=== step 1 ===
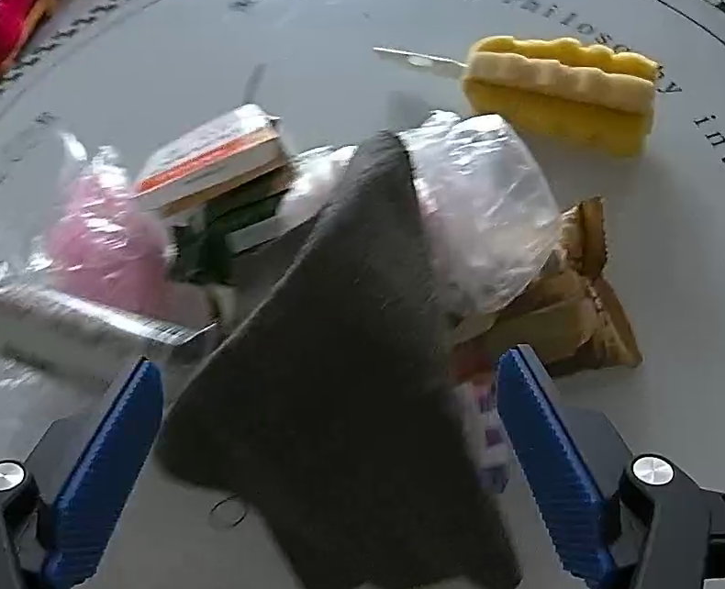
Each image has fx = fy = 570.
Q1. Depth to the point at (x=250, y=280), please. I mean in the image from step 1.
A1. I'd say 23.1 cm.

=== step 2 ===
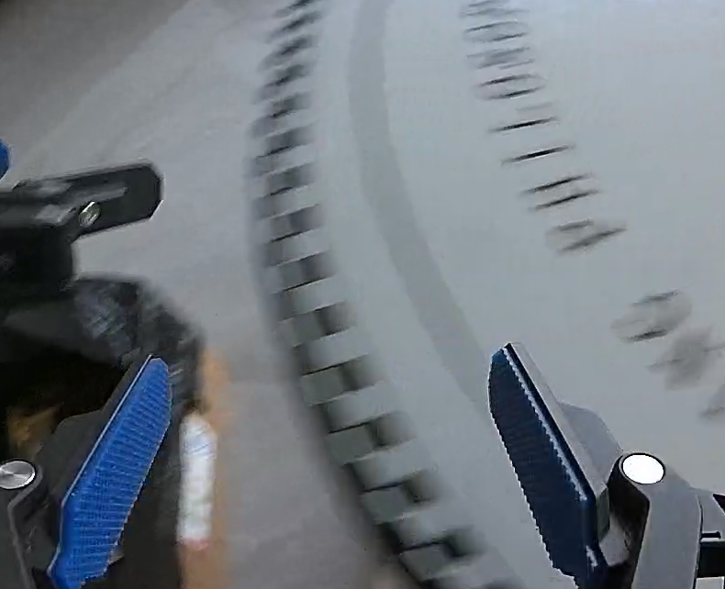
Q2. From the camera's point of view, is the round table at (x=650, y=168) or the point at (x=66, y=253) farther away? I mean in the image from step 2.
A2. That would be the round table at (x=650, y=168).

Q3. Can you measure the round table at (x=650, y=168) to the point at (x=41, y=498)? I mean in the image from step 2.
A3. roughly 25.4 cm

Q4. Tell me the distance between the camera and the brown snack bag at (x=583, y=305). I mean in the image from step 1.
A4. 20.2 cm or so.

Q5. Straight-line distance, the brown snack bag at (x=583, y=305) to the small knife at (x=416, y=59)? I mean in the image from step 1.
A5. 19.8 cm or so.

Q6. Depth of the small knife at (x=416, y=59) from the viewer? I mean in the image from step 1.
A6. 32.3 cm from the camera.

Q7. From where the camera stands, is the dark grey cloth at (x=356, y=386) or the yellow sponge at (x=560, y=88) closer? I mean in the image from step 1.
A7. The nearer one is the dark grey cloth.

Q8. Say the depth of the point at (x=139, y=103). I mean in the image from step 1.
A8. About 36.9 cm from the camera.

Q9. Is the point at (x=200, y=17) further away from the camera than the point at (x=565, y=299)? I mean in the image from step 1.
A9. yes

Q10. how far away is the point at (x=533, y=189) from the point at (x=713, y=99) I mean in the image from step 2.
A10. It comes to 12.4 cm.

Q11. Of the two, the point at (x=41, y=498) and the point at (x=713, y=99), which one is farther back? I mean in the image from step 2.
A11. The point at (x=713, y=99), it's more distant.

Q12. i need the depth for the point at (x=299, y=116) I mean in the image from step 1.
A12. Somewhere near 33.1 cm.

